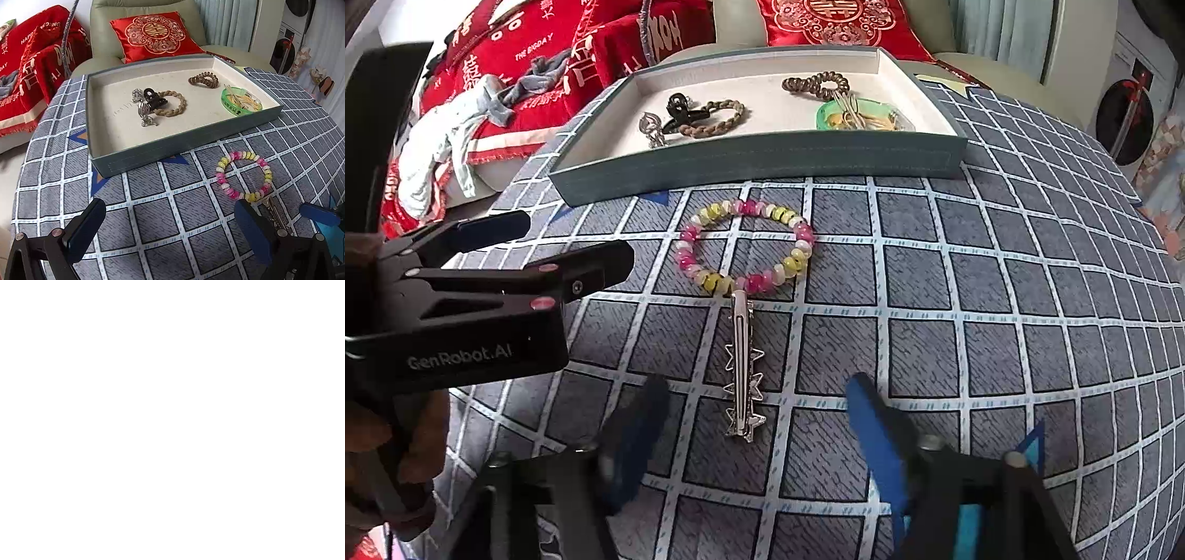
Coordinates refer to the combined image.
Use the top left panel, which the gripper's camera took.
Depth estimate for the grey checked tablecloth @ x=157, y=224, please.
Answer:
about 12.0 cm
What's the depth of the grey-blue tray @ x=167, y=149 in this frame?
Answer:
about 15.5 cm
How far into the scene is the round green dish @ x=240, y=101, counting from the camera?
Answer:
about 24.3 cm
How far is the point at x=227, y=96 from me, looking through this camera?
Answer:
about 23.8 cm
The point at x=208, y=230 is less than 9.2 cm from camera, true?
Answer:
no
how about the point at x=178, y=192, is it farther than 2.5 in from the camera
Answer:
yes
